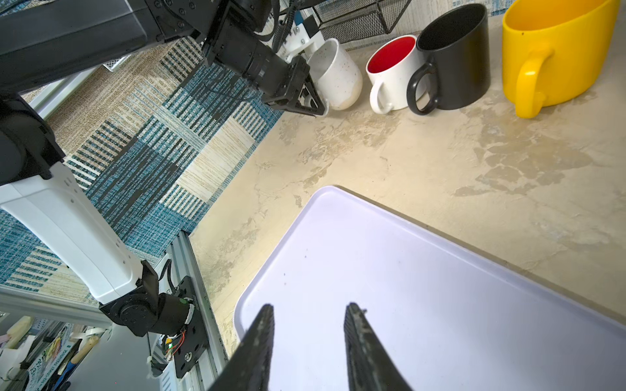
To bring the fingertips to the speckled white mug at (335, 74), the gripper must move 52 mm right, 88 mm up and 372 mm forward.
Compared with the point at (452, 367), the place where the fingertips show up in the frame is higher.
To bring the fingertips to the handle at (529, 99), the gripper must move 226 mm right, 66 mm up and 174 mm forward.
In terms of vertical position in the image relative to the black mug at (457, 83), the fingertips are further down.
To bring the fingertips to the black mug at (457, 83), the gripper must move 208 mm right, 77 mm up and 270 mm forward.
